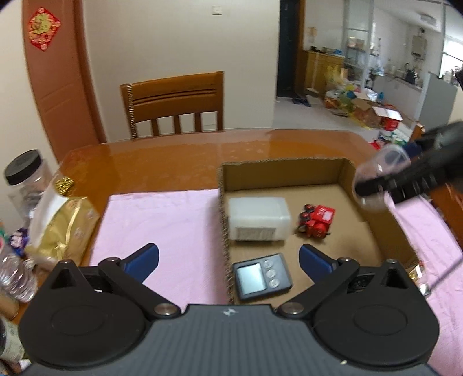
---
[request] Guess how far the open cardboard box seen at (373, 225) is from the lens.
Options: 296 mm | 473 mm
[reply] 296 mm
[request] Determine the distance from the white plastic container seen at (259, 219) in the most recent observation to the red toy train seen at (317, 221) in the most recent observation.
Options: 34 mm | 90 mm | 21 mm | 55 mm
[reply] 90 mm
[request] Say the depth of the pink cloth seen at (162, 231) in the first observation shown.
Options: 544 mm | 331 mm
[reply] 331 mm
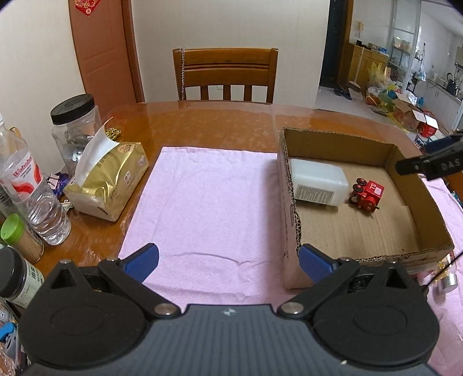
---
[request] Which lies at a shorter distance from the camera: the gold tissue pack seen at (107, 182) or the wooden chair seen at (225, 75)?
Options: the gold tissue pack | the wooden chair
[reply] the gold tissue pack
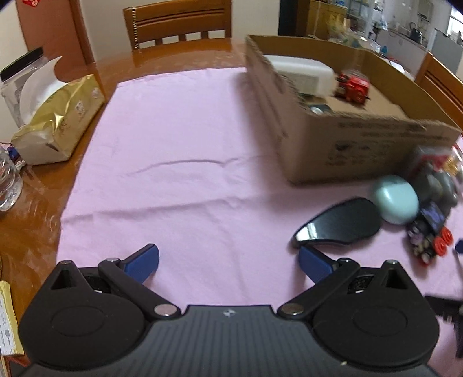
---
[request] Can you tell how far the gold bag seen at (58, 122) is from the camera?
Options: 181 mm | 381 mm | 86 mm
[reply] 181 mm
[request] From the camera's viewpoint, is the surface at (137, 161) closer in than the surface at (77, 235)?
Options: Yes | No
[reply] No
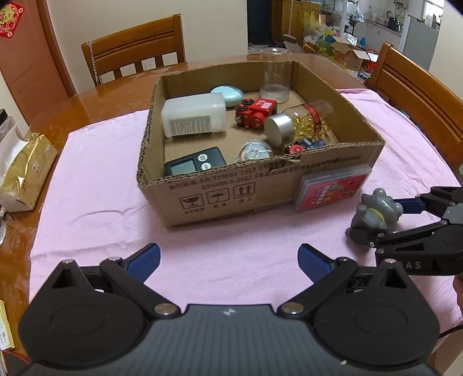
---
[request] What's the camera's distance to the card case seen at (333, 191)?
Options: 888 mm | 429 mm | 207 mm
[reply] 207 mm
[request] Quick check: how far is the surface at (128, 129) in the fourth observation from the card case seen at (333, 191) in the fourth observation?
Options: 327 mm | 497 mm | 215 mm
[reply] 327 mm
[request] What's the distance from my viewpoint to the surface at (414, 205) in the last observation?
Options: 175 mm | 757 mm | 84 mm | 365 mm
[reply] 175 mm
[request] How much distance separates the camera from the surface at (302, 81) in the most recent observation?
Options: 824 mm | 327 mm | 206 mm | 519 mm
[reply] 327 mm
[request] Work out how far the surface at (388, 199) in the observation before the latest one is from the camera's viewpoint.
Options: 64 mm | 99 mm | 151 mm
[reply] 151 mm
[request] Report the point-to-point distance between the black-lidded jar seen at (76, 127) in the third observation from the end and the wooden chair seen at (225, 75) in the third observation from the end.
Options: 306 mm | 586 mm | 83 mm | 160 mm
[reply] 586 mm
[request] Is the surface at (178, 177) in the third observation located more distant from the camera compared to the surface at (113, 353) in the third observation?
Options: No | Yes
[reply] Yes
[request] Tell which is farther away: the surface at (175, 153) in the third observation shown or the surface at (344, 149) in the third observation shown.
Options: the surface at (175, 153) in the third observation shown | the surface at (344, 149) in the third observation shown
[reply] the surface at (175, 153) in the third observation shown
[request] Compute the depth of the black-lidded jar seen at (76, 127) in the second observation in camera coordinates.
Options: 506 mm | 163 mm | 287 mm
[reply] 287 mm
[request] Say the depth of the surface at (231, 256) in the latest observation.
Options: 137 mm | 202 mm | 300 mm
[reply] 202 mm
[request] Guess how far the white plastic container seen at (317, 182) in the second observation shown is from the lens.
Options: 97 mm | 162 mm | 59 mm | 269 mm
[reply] 269 mm
